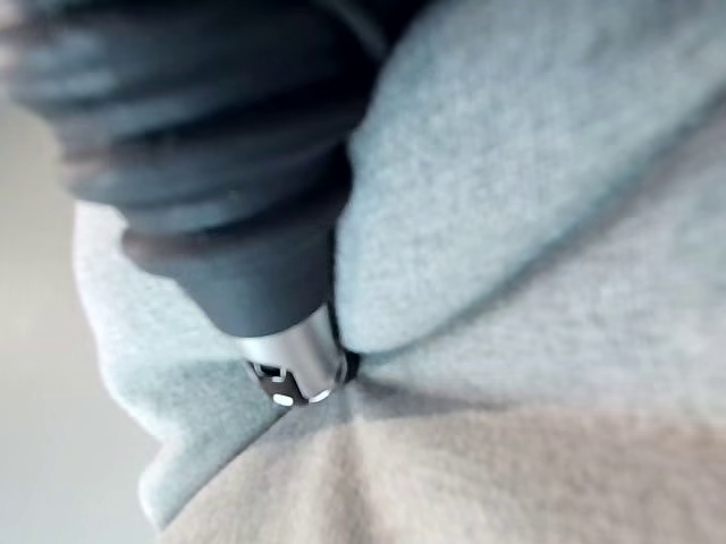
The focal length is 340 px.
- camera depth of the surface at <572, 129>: 5.2 cm
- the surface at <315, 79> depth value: 5.2 cm
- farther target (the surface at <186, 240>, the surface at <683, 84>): The surface at <186, 240>
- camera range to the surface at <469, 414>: 7.4 cm
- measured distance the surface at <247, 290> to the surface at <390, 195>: 3.6 cm
